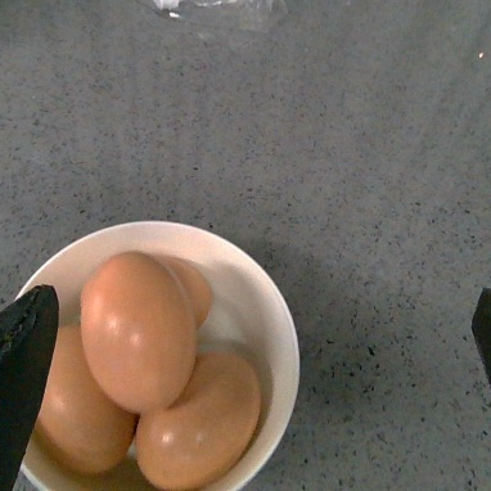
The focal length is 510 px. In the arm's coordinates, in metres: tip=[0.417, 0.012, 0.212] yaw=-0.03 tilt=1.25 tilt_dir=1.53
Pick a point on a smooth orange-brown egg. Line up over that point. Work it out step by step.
Smooth orange-brown egg: at (188, 442)
Going straight down, the gripper lands at: (222, 455)
Error right in the image ≈ -0.012 m
Error up in the image ≈ 0.004 m
Image right, in the arm's axes = (cos(yaw), sin(yaw)) = (cos(-0.03), sin(-0.03)) = (1.000, -0.030)
Image up, in the arm's axes = (-sin(yaw), cos(yaw)) = (0.030, 1.000)
Move = error right * image right + error up * image up = -0.012 * (1.000, -0.030) + 0.004 * (0.030, 1.000) = (-0.012, 0.004) m
New position = tip + move = (0.417, 0.012) + (-0.012, 0.004) = (0.405, 0.016) m
Length of the move = sqrt((-0.012)^2 + 0.004^2) = 0.013 m
Lined up before moving (within 0.02 m)? 0.013 < 0.02, so yes
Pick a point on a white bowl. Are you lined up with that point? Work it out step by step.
White bowl: at (248, 323)
Going straight down, the gripper lands at: (222, 455)
Error right in the image ≈ 0.013 m
Error up in the image ≈ 0.060 m
Image right, in the arm's axes = (cos(yaw), sin(yaw)) = (cos(-0.03), sin(-0.03)) = (1.000, -0.030)
Image up, in the arm's axes = (-sin(yaw), cos(yaw)) = (0.030, 1.000)
Move = error right * image right + error up * image up = 0.013 * (1.000, -0.030) + 0.060 * (0.030, 1.000) = (0.015, 0.060) m
New position = tip + move = (0.417, 0.012) + (0.015, 0.060) = (0.432, 0.072) m
Length of the move = sqrt(0.015^2 + 0.060^2) = 0.062 m
Lined up (within 0.02 m)? 0.062 >= 0.02, so no
